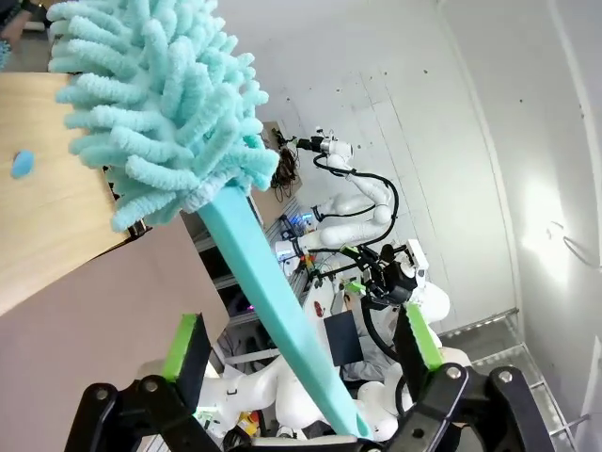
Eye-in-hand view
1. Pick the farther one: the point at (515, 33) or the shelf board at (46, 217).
The point at (515, 33).
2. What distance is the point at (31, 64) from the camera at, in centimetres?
124.5 centimetres.
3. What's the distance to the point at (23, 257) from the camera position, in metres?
0.196 metres.
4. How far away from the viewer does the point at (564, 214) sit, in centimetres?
187.7 centimetres.
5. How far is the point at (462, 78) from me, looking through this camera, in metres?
2.868 metres.
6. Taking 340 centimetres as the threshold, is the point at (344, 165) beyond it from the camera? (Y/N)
N.
